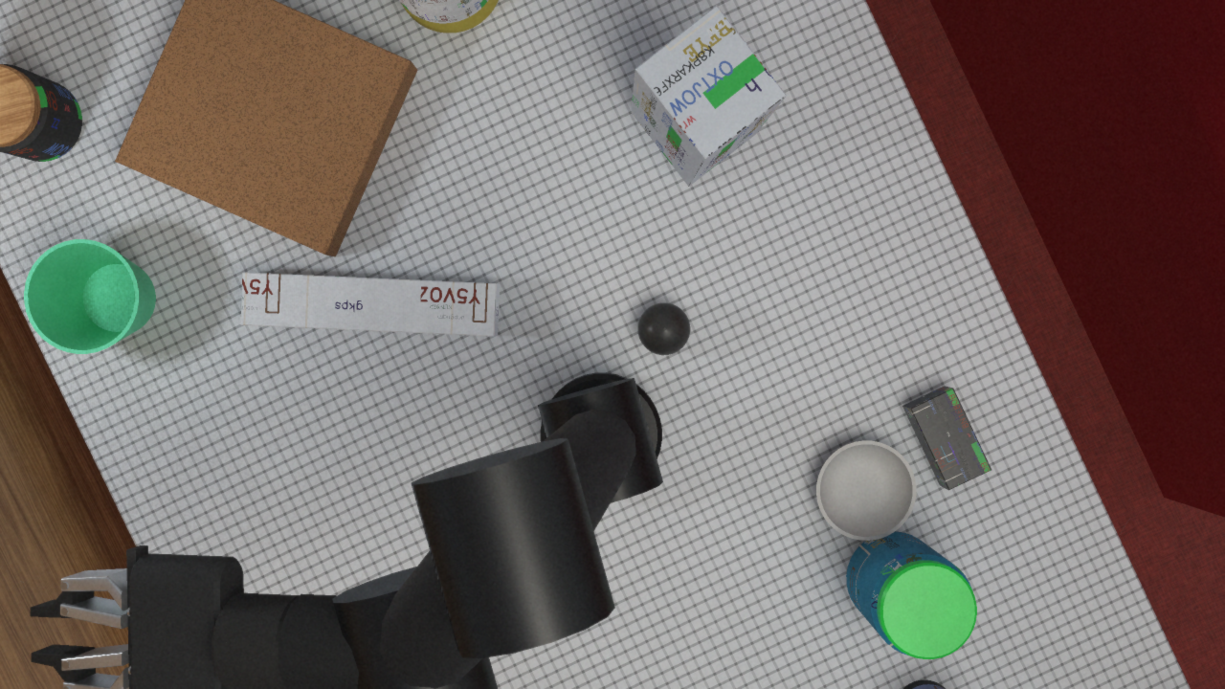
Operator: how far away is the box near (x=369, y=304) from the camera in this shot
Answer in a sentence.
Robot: From the viewpoint of this photo, the box near (x=369, y=304) is 113.9 centimetres away.
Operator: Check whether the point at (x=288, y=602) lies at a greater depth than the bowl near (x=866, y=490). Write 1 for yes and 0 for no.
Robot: 0
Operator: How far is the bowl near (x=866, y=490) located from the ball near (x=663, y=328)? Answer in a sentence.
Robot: Between the bowl near (x=866, y=490) and the ball near (x=663, y=328), the distance is 21.9 centimetres.
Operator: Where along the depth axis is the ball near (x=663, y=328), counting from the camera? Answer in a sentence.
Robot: Measured from the camera, the ball near (x=663, y=328) is 113.1 centimetres away.
